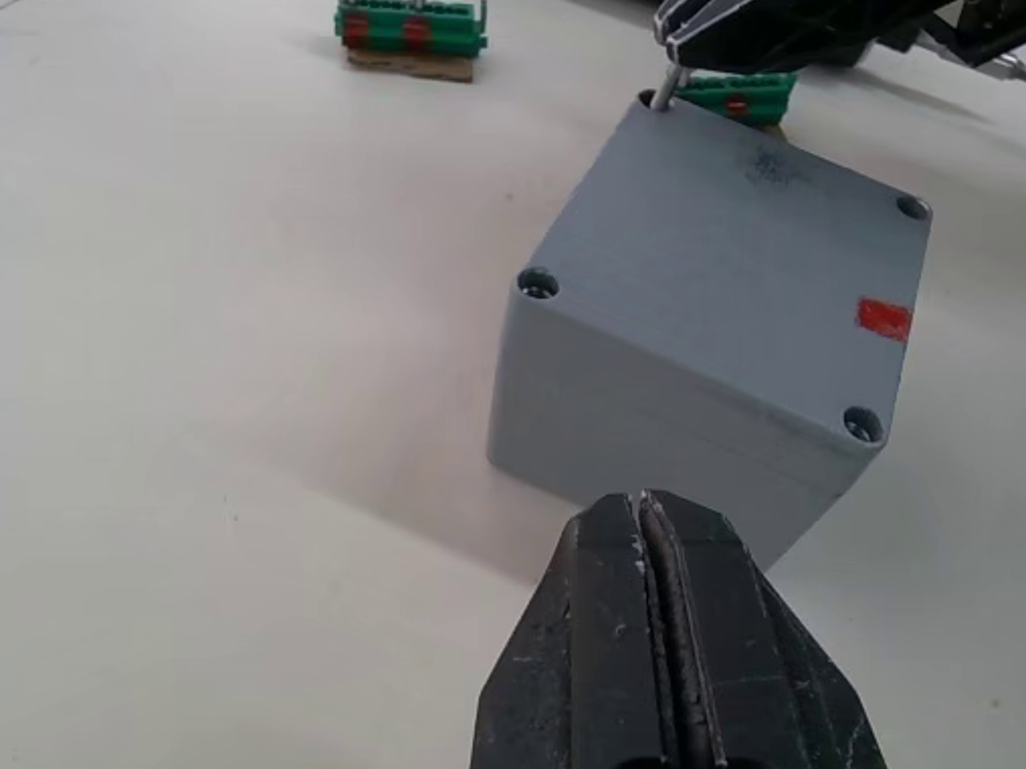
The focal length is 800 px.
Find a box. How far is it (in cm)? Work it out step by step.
Location: (590, 398)
Edges: (527, 262), (895, 402)
Size in the image = √((895 − 527)² + (402 − 262)²) = 394 px
Actual size ≈ 7.0 cm
Depth = focal length × actual size ÷ size in the image = 800 × 7.0 ÷ 394 = 14.2 cm
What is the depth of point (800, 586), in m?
0.180
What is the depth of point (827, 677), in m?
0.066
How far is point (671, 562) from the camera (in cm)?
7.6
